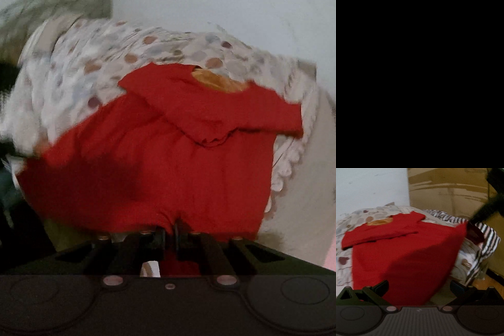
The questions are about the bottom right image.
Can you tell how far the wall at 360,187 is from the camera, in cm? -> About 101.5 centimetres.
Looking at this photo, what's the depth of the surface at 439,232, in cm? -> Maybe 33.5 centimetres.
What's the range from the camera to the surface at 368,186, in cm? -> Around 108.0 centimetres.
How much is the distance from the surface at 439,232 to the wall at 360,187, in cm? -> About 152.6 centimetres.
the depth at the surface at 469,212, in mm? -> The camera is 790 millimetres from the surface at 469,212.
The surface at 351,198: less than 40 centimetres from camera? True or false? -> False.
